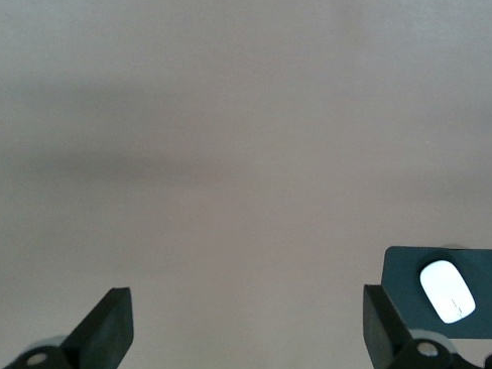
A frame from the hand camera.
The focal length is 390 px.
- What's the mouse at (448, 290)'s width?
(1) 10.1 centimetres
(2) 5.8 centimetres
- (2) 5.8 centimetres
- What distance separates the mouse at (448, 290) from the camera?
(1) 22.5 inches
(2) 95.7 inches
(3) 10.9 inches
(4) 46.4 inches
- (1) 22.5 inches
